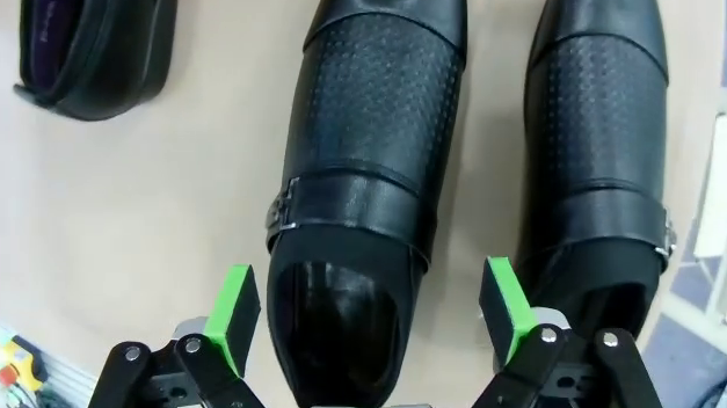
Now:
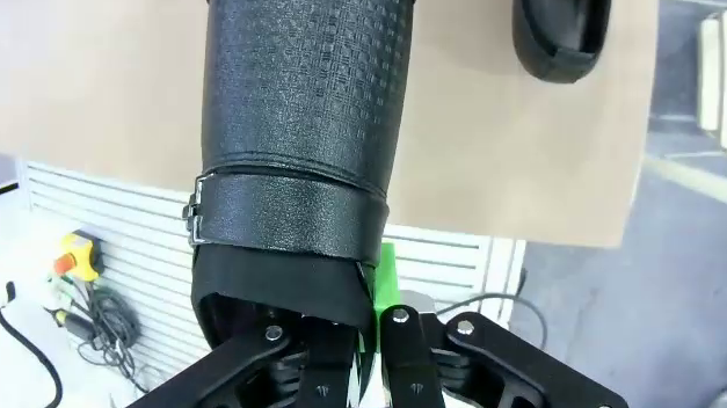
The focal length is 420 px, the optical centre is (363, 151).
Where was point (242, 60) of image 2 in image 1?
moved
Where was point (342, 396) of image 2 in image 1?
on the gripper
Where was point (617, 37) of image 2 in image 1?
hidden
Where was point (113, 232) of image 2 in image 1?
[50, 349]
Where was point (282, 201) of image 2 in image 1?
moved
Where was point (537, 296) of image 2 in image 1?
hidden
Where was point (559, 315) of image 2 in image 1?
hidden
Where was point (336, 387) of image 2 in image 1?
on the gripper
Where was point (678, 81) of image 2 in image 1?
hidden
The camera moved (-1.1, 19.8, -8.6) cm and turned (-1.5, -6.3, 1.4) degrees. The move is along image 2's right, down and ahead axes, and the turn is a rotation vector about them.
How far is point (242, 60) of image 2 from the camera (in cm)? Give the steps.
In image 1: it moved, so can't triangulate
Estimated depth ≈ 11.4 cm
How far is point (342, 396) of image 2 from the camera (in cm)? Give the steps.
In image 1: it moves with the camera, so can't triangulate
Estimated depth ≈ 7.7 cm
